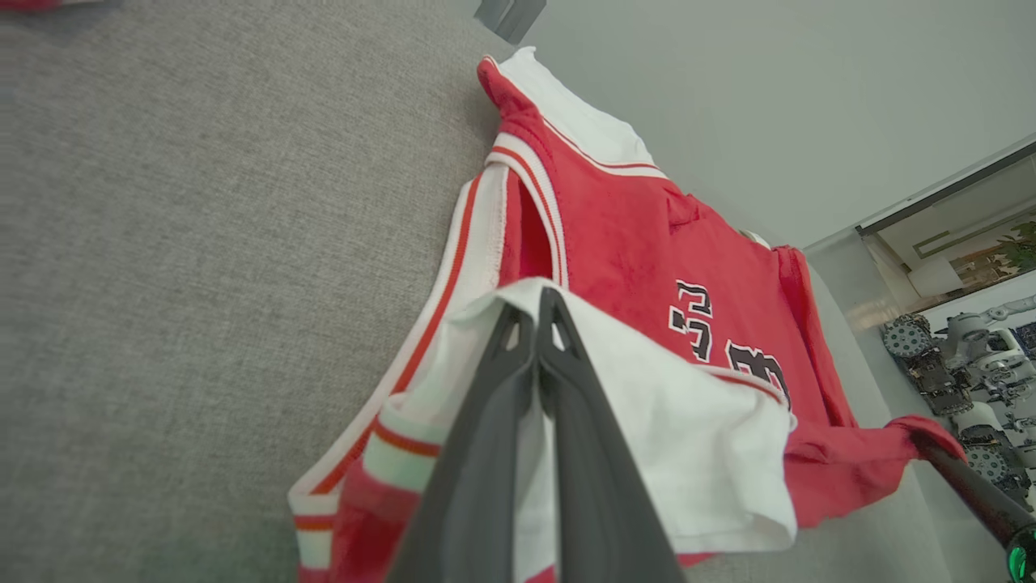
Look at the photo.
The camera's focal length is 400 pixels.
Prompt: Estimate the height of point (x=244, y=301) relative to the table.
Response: 0.0 inches

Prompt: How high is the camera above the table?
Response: 4.9 inches

